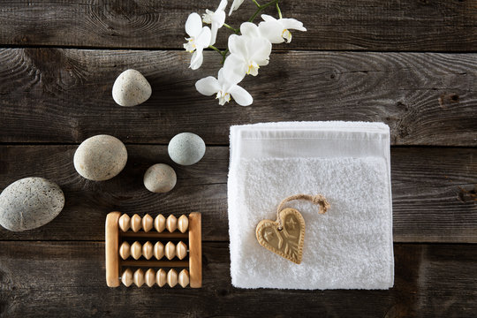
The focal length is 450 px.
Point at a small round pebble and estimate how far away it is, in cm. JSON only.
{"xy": [100, 157], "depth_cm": 67.7}
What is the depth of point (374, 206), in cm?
68.2
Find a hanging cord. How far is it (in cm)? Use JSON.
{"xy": [306, 197], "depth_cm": 66.7}
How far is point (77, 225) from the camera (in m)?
0.740
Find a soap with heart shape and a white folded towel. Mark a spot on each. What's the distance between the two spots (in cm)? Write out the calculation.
Soap with heart shape: pixel (283, 236), depth ≈ 66.9 cm
White folded towel: pixel (327, 175), depth ≈ 68.3 cm
Difference across the image ≈ 11.2 cm
Depth difference = 68.3 − 66.9 = 1.4 cm
Total distance = √(difference across the image² + depth difference²) = √(11.2² + 1.4²) = 11.3 cm
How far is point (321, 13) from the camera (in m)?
0.739
